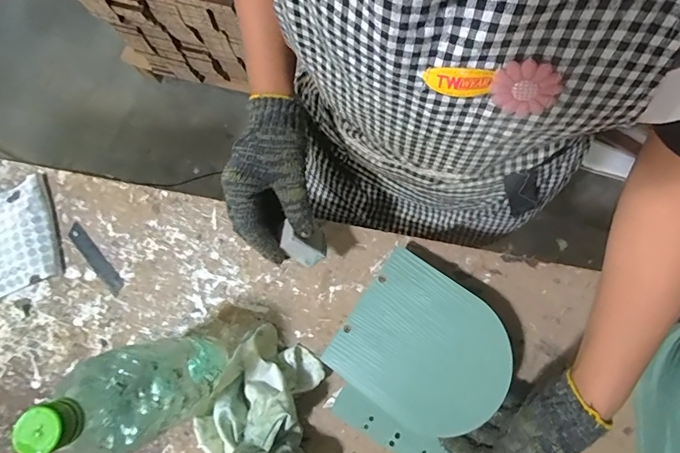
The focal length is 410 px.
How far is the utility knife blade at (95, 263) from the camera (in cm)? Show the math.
Endpoints: (71, 227), (120, 290)
Real span ~ 9.3 cm
Span in the image = sqrt((120 - 71)**2 + (290 - 227)**2) = 80 px
Depth = focal length * real span / span in the image = 410 * 9.3 / 80 = 47.7 cm
